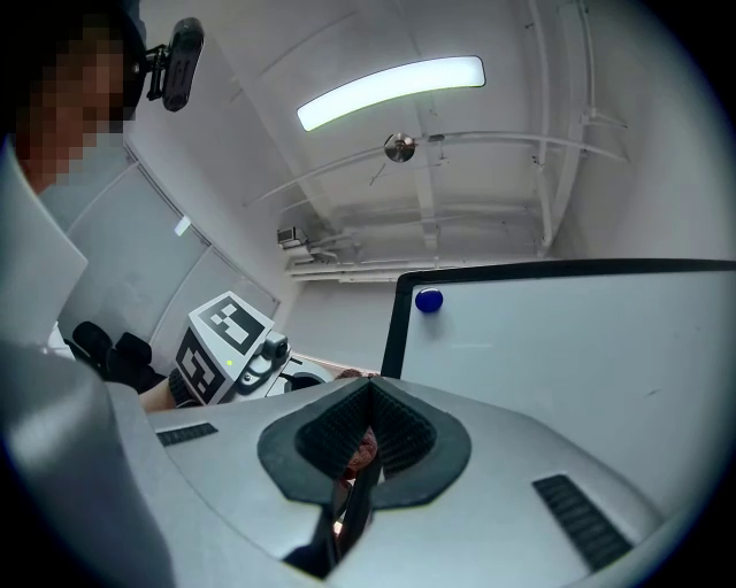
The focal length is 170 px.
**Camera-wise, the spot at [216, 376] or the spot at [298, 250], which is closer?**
the spot at [216, 376]

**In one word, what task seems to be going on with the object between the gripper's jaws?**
Grasping

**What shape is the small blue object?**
Round, like a disc

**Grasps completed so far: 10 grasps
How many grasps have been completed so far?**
10 grasps

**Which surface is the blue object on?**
The blue object is on the white board with the dark frame.

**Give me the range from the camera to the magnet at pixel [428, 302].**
0.18 m

